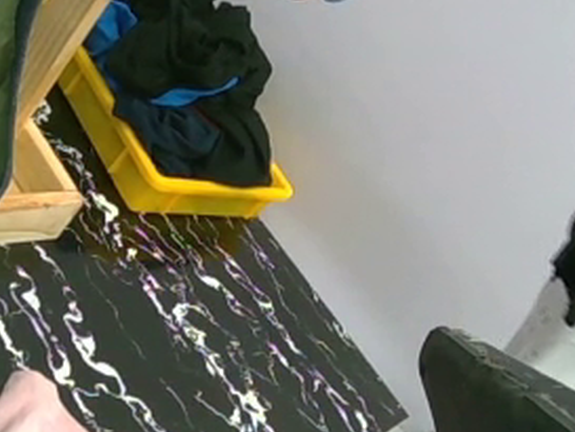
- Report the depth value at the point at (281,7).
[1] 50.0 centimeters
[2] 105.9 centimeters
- 2
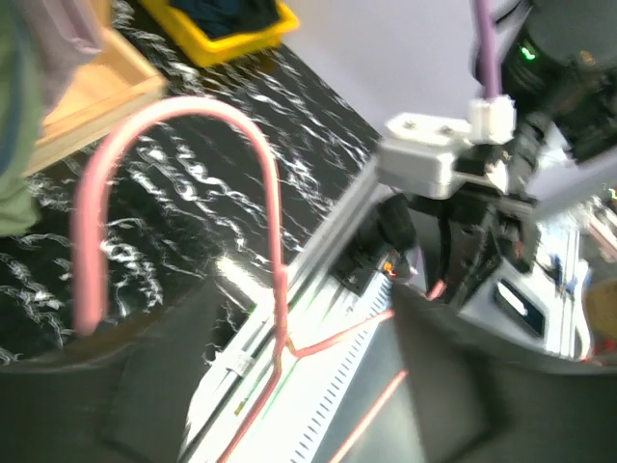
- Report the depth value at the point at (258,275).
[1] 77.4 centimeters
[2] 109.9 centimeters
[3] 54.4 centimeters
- 3
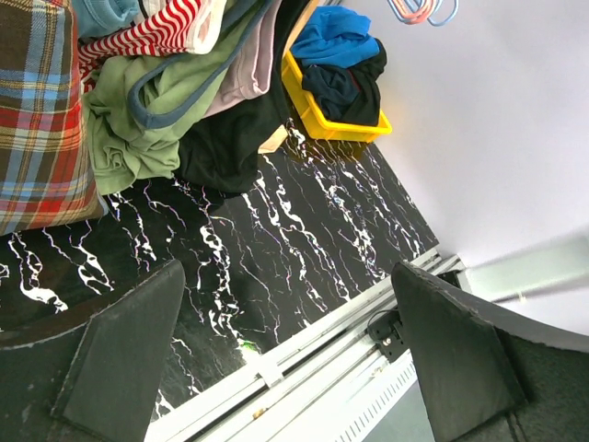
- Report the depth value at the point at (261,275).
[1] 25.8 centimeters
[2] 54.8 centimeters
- 2
